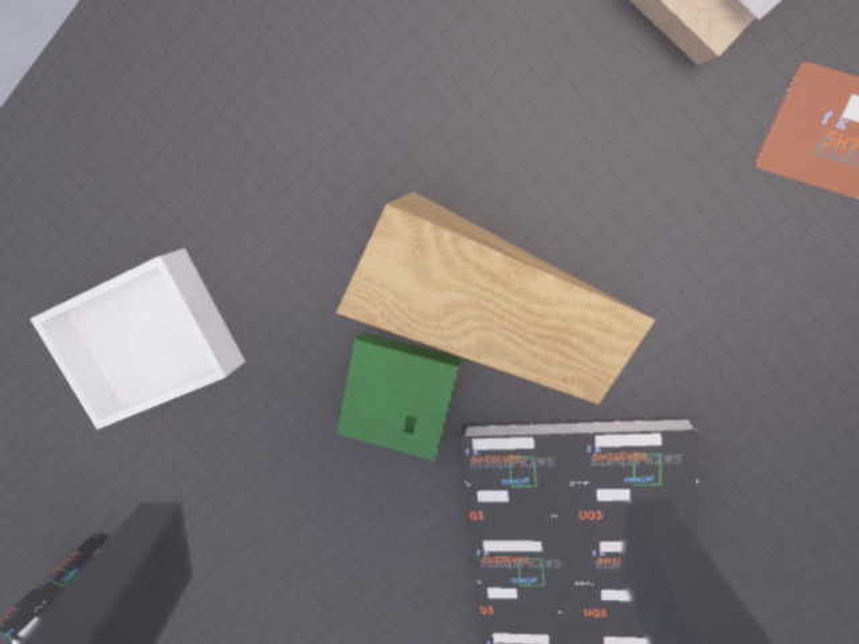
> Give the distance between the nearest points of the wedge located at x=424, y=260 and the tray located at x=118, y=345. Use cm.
10.4 centimetres.
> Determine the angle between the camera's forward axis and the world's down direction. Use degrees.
19 degrees.
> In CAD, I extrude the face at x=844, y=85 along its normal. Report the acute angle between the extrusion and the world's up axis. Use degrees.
0 degrees.
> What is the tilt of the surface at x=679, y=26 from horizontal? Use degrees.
89 degrees.
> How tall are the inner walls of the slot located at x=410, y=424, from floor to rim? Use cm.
0.6 centimetres.
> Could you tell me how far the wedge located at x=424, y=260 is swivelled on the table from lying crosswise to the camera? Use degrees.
27 degrees.
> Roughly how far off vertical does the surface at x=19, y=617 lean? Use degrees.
0 degrees.
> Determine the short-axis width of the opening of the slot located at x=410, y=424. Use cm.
0.7 centimetres.
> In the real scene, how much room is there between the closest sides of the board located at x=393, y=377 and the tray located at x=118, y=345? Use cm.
7.4 centimetres.
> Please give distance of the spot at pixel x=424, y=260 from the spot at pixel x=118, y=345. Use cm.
24.0 centimetres.
